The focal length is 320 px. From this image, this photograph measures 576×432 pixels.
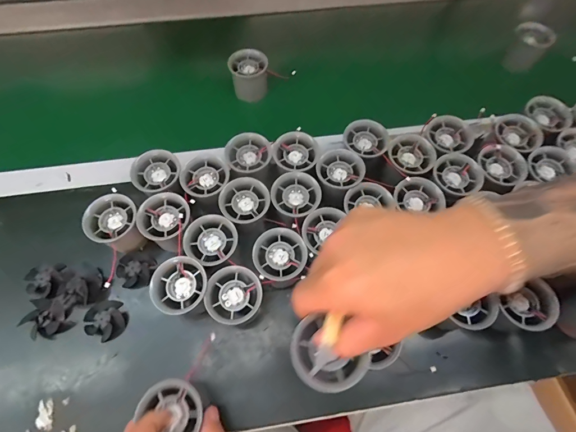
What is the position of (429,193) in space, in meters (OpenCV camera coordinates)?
(0.164, -0.026, 0.374)

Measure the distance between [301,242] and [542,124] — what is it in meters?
0.355

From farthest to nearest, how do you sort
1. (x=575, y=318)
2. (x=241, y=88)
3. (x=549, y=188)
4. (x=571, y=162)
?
1. (x=241, y=88)
2. (x=571, y=162)
3. (x=575, y=318)
4. (x=549, y=188)

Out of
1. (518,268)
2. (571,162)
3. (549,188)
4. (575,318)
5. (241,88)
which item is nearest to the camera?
(518,268)

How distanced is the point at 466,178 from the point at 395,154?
87 millimetres

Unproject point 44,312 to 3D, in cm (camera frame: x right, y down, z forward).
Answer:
(-26.4, 10.4, 34.8)

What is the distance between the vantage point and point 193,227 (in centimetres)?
35.0

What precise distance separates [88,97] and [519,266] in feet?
2.787

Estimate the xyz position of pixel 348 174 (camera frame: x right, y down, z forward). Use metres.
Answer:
(0.073, -0.050, 0.387)

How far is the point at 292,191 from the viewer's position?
376 mm

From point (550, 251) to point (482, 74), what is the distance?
96.1 cm

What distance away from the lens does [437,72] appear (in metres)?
1.036

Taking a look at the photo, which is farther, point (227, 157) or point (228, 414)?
point (227, 157)

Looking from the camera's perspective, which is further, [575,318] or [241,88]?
[241,88]

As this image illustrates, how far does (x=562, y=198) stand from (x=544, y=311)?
17.4cm

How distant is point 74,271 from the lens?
35.5 cm

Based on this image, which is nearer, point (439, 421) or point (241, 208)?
point (241, 208)

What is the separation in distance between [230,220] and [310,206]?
0.301ft

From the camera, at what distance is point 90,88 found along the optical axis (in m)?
0.725

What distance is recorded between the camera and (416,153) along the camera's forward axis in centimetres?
40.2

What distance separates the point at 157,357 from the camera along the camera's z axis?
1.980 feet

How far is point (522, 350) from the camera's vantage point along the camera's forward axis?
334 millimetres

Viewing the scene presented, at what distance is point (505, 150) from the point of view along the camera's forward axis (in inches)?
15.54
